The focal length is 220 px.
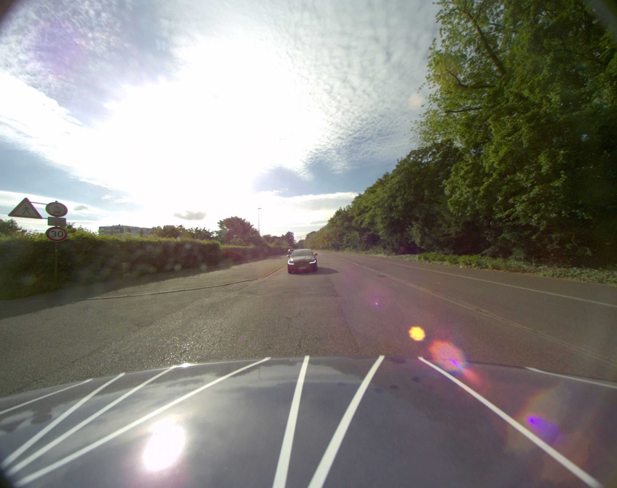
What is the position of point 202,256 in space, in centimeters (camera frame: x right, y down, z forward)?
(-919, 105, 1903)

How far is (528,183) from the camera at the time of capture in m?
8.01

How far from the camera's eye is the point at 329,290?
8953mm

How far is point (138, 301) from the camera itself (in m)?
7.27

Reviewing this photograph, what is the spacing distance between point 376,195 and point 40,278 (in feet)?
104

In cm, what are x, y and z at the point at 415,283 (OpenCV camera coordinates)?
(493, 183, 1021)

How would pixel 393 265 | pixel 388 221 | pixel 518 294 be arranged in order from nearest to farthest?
1. pixel 518 294
2. pixel 393 265
3. pixel 388 221

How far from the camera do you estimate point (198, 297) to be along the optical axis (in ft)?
25.4

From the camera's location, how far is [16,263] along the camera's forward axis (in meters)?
8.41

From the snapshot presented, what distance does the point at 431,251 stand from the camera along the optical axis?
17.5m

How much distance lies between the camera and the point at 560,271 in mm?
9396

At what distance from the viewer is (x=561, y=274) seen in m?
9.00

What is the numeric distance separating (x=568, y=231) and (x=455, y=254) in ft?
27.1

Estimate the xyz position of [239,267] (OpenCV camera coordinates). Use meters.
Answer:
(-6.29, 2.17, 20.08)

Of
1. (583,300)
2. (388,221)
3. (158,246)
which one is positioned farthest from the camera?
(388,221)

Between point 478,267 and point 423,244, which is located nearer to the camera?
point 478,267

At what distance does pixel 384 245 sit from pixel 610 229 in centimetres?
2174

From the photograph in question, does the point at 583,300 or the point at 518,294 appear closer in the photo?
the point at 583,300

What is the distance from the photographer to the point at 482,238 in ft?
47.5

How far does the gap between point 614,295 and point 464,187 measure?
6.37m

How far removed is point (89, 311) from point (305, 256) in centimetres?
1120

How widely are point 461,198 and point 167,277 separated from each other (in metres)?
16.3

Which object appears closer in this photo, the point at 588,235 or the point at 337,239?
the point at 588,235
